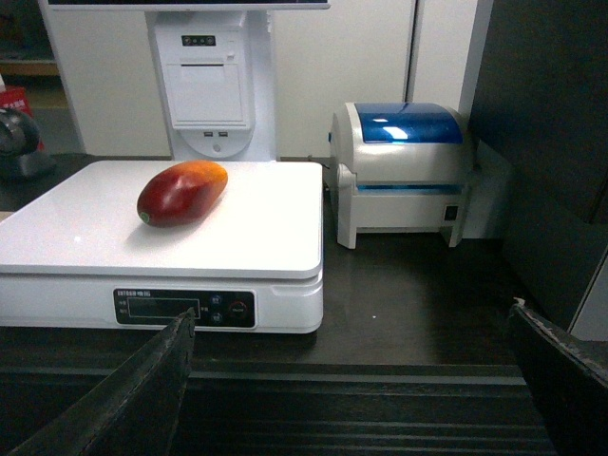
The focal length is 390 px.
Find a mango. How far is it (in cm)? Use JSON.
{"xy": [181, 193], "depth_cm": 37.8}
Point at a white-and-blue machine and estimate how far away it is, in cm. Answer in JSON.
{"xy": [405, 172], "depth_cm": 48.1}
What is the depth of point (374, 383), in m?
0.376
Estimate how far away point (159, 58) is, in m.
0.558
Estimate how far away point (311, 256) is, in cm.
36.0
